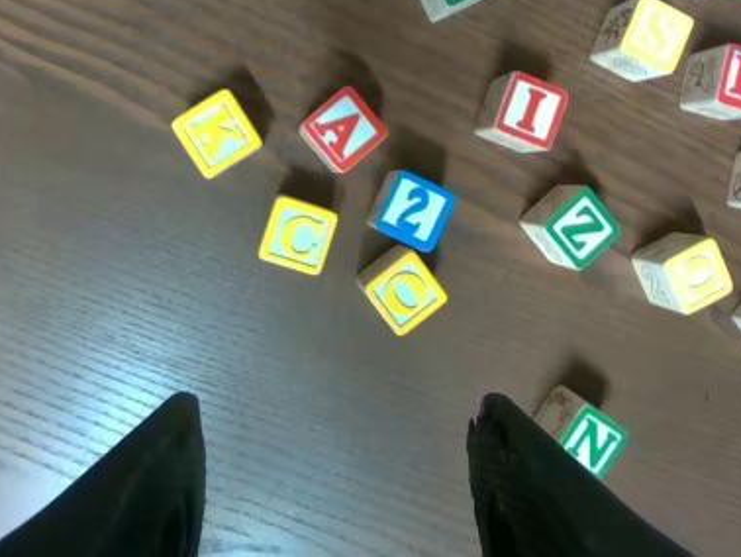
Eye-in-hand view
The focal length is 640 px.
**Question:** Give me the width of the yellow block seen at 216,134, please.
**Answer:** 29 mm

**Question:** What's the grasp width for the blue-framed block seen at 402,232?
**Answer:** 31 mm

**Question:** Between the yellow block seen at 216,134 and the blue-framed block seen at 402,232, what's the distance?
**Answer:** 95 mm

